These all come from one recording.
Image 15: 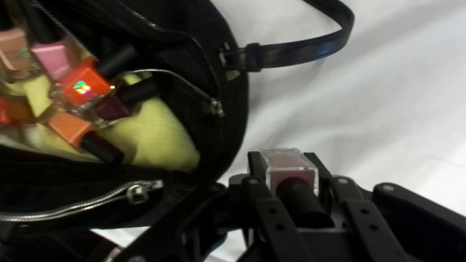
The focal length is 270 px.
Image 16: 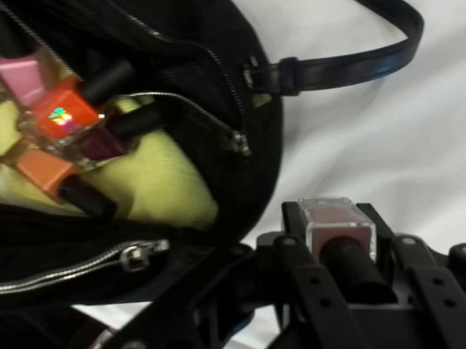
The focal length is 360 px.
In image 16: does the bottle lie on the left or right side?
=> left
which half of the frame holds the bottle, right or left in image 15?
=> left
